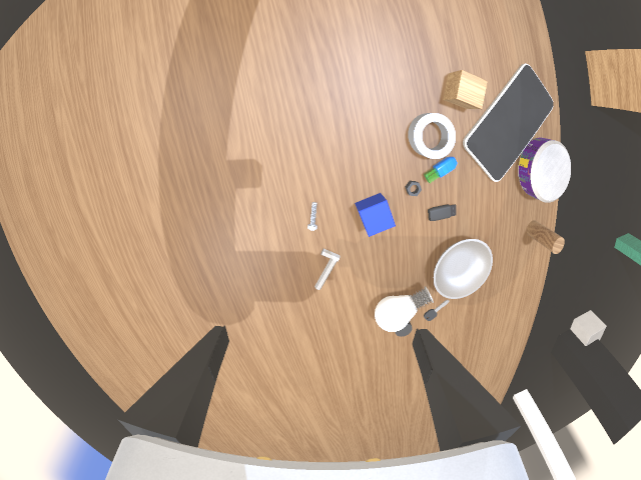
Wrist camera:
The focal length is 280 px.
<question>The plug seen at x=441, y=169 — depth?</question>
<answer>11.4 inches</answer>
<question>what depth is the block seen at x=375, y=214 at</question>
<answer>11.4 inches</answer>
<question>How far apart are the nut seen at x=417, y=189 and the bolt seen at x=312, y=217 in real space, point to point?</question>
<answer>4.9 inches</answer>
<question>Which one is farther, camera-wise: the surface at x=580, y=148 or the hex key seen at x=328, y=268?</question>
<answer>The surface at x=580, y=148</answer>
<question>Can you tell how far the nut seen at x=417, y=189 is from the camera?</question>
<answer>12.1 inches</answer>
